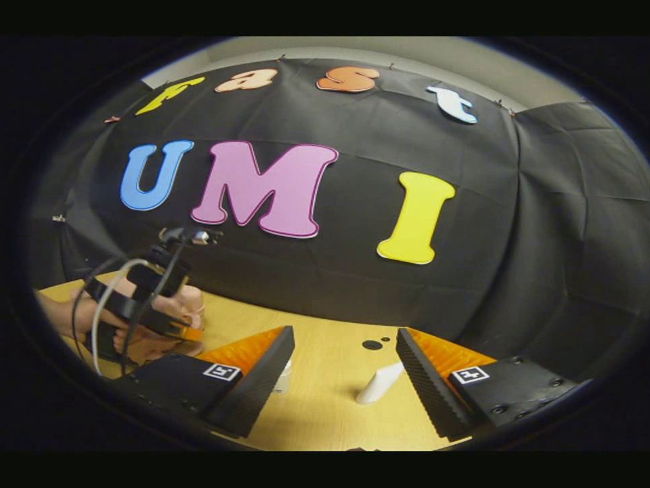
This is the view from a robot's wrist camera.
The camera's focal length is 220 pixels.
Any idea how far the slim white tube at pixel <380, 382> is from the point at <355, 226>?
The distance is about 401 mm.
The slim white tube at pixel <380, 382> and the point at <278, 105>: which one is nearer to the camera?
The slim white tube at pixel <380, 382> is closest.
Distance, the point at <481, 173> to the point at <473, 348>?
The distance is about 675 mm.
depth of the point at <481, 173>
Depth: 495 mm.
